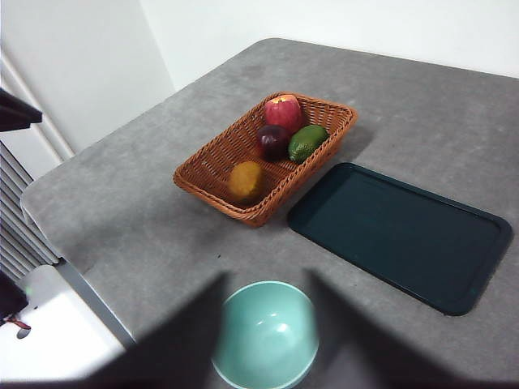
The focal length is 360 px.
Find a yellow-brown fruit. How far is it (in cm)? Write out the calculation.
Location: (246, 180)
Edges: (228, 182), (263, 182)
Size in pixels = 263 - 228 = 35 px
Real size: about 5.5 cm
Distance = focal length * real size / size in pixels = 360 * 5.5 / 35 = 56.6 cm
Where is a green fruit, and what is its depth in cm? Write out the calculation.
Location: (307, 142)
Edges: (288, 158), (321, 126)
Size in pixels = sqrt((321 - 288)^2 + (158 - 126)^2) = 46 px
Real size: about 7.7 cm
Distance = focal length * real size / size in pixels = 360 * 7.7 / 46 = 60.3 cm
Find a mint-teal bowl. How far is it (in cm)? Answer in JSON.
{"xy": [265, 334], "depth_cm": 43.1}
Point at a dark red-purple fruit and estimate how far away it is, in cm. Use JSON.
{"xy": [273, 140], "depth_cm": 60.9}
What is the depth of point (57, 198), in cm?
71.4
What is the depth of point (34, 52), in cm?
115.2
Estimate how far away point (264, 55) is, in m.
0.986
